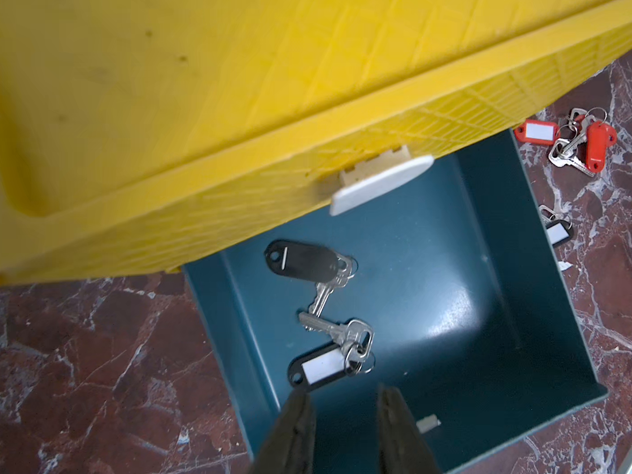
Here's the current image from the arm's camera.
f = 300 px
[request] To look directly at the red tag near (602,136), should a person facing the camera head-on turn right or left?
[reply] Left.
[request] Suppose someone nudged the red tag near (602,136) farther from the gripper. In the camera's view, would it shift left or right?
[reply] Right.
